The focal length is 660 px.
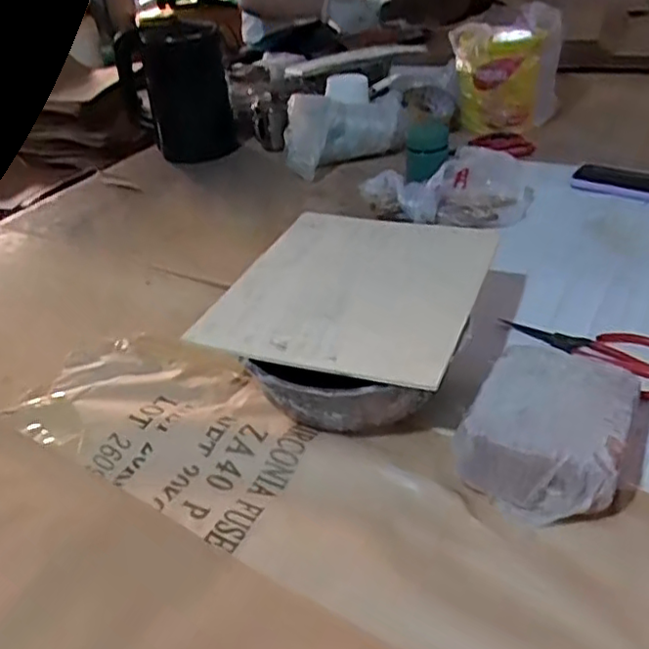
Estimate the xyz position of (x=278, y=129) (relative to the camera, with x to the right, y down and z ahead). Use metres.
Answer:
(-0.089, -0.373, 1.254)

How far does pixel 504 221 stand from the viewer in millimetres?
925

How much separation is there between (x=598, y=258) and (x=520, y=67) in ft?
1.736

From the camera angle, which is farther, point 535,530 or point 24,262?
point 24,262

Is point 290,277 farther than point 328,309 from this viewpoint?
Yes

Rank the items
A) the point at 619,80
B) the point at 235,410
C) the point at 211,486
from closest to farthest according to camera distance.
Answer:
1. the point at 211,486
2. the point at 235,410
3. the point at 619,80

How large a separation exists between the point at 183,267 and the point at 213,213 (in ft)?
0.604

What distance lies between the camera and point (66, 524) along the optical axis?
1.630 ft

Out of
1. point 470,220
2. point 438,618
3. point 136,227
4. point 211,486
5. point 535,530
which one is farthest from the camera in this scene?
point 136,227

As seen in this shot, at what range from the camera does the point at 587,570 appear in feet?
1.499

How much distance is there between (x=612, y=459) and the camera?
0.464m

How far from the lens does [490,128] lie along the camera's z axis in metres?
1.307

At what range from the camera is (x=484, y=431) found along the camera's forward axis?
499 mm

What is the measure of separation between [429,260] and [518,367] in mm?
198

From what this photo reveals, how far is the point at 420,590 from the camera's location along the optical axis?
453mm

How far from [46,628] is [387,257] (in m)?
0.467

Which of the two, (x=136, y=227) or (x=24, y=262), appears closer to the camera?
(x=24, y=262)

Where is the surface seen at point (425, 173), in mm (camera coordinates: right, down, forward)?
(164, -245, 1066)

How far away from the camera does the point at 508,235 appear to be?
3.010 feet

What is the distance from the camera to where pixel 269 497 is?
0.540 metres

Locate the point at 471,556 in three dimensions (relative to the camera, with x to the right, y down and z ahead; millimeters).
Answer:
(107, 169, 477)

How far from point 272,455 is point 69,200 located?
77.9 centimetres

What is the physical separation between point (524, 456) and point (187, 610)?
0.854ft
